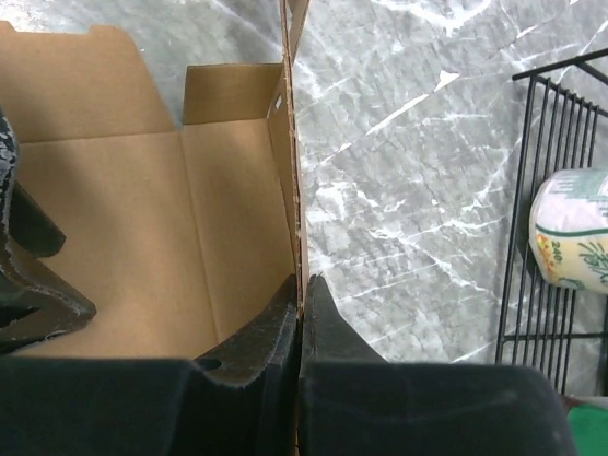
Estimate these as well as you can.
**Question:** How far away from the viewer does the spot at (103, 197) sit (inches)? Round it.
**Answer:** I'd estimate 8 in.

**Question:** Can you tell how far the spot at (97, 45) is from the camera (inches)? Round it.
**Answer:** The spot at (97, 45) sits about 8 in away.

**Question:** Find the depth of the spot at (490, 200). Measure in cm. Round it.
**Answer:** The camera is 34 cm from the spot at (490, 200).

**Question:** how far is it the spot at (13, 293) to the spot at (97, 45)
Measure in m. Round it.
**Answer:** Around 0.13 m.

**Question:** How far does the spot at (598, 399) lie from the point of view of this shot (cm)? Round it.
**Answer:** 36 cm, roughly.

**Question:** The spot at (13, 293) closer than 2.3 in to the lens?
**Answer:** No.

